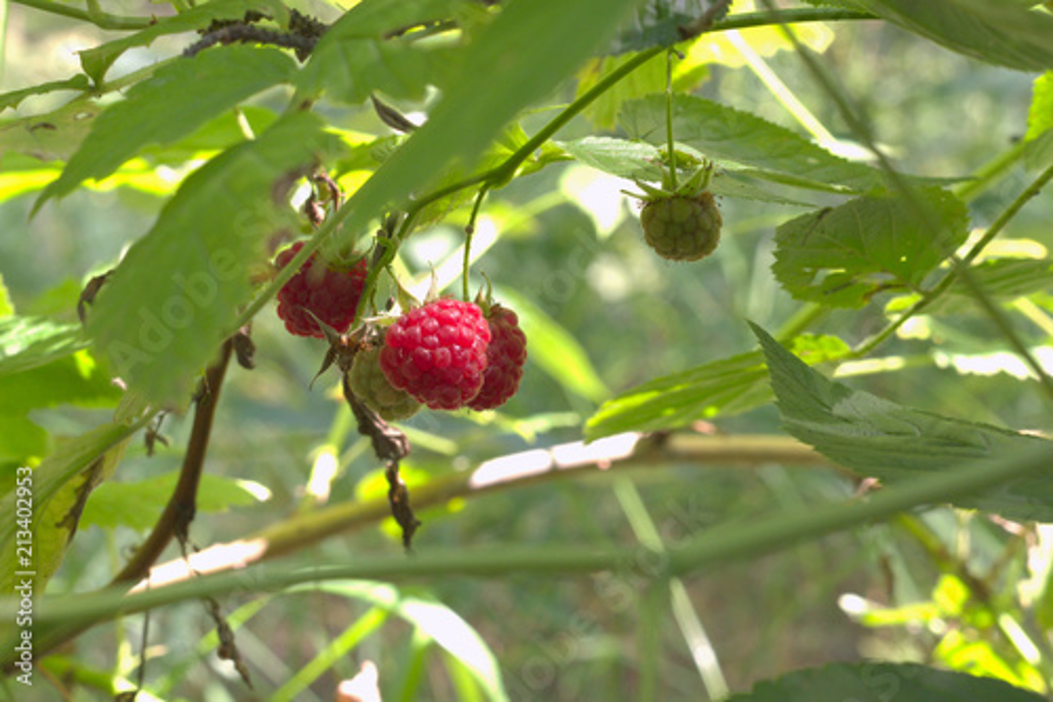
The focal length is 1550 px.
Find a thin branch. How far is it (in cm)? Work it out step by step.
Location: (491, 479)
Edges: (150, 574), (807, 447)
Size in the image = √((807 − 150)² + (574 − 447)²) = 669 px
Real size ≈ 16.5 cm
Distance from the camera = focal length × real size / size in the image = 1550 × 16.5 / 669 = 38.2 cm
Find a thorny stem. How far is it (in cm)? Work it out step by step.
Location: (186, 477)
Edges: (137, 580), (232, 342)
Size in the image = √((232 − 137)² + (580 − 342)²) = 256 px
Real size ≈ 5.0 cm
Distance from the camera = focal length × real size / size in the image = 1550 × 5.0 / 256 = 30.3 cm
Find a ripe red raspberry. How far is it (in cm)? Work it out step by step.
Location: (439, 353)
Edges: (403, 388), (479, 308)
Size in the image = √((479 − 403)² + (388 − 308)²) = 110 px
Real size ≈ 1.9 cm
Distance from the camera = focal length × real size / size in the image = 1550 × 1.9 / 110 = 26.8 cm
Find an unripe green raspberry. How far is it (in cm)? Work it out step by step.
Location: (683, 226)
Edges: (643, 226), (723, 222)
Size in the image = √((723 − 643)² + (226 − 222)²) = 80 px
Real size ≈ 1.4 cm
Distance from the camera = focal length × real size / size in the image = 1550 × 1.4 / 80 = 27.1 cm
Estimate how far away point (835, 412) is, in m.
0.25
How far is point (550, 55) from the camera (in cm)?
18.5
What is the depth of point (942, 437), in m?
0.24
